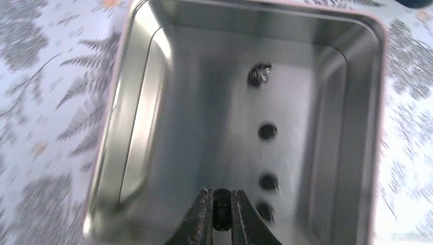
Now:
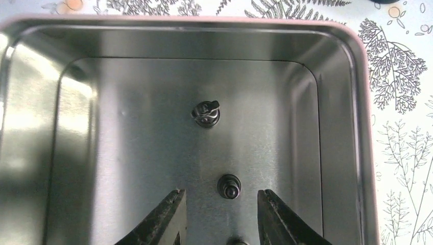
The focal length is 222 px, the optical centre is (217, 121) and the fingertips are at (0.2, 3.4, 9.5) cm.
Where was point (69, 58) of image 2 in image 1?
[160, 23]
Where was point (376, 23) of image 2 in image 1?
[405, 23]
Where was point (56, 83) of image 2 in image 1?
[147, 44]
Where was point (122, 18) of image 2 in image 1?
out of view
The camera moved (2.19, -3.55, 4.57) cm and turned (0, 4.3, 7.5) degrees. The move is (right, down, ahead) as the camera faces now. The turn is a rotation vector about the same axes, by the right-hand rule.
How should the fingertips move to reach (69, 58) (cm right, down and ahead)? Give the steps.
Same point in image 1: (160, 23)
Lens distortion: small
With the camera's turn undone = (160, 23) rotated by (0, -4.3, -7.5) degrees = (129, 30)
Shift in x = 129 - 69 = 60 px
Pixels from centre = 129 - 217 = -88 px
Depth = (focal length * move right - pixels from centre * move ahead) / shift = (222 * 2.19 - (-88) * 4.57) / 60 = (486.18 - (-402.16)) / 60 = 888.34 / 60 = 14.8 cm
Right of the camera ~ -10.0 cm
Down from the camera ~ -4.3 cm
From the fingertips = (right, down, depth) - fingertips = (-10.0, -4.3, 14.8) - (0.2, 3.4, 9.5) = (-10.2, -7.7, 5.3) cm
Between the fingers? no
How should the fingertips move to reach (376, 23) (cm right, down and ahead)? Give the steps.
Same point in image 1: (405, 23)
Lens distortion: small
With the camera's turn undone = (405, 23) rotated by (0, -4.3, -7.5) degrees = (365, 7)
Shift in y = 7 - 23 = -16 px
Pixels from centre = 7 - 121 = -114 px
Depth = (focal length * move down - pixels from centre * move ahead) / shift = (222 * (-3.55) - (-114) * 4.57) / (-16) = (-788.1 - (-520.98)) / (-16) = -267.12 / (-16) = 16.7 cm
Right of the camera ~ 12.2 cm
Down from the camera ~ -7.5 cm
From the fingertips = (right, down, depth) - fingertips = (12.2, -7.5, 16.7) - (0.2, 3.4, 9.5) = (12.0, -10.9, 7.2) cm
Between the fingers? no
